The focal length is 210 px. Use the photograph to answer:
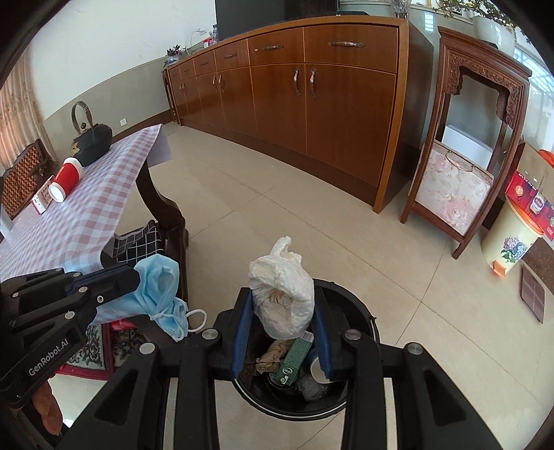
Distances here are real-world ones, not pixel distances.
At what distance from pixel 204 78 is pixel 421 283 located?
1.78m

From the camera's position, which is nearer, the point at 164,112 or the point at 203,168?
the point at 203,168

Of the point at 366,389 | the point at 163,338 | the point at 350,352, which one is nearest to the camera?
the point at 366,389

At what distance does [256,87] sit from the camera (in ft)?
2.96

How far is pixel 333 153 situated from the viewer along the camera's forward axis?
2.738 feet

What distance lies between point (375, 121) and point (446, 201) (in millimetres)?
388

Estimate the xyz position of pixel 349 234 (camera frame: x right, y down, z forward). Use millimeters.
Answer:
(258, -17, 757)

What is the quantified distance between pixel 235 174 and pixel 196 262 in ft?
1.87

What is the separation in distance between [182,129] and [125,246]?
1843 millimetres

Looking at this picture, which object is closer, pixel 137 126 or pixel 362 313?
pixel 362 313

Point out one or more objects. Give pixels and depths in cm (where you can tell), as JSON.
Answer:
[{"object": "mask", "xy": [163, 291], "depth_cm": 13.9}, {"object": "long wooden sideboard", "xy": [312, 104], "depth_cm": 74.8}, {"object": "pink checked cloth", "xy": [104, 197], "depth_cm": 24.1}, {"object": "green box", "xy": [294, 360], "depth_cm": 39.0}, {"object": "floral pedal bin", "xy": [509, 242]}, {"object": "carved stand", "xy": [467, 166]}]

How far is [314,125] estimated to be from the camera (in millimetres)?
811

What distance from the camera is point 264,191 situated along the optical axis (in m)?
0.96

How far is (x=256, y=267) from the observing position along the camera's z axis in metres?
0.11

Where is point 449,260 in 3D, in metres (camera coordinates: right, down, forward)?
(0.662, 0.083, 0.633)

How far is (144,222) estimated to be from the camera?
897 millimetres

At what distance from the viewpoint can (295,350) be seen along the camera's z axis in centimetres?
40.5

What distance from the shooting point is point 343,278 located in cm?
63.7
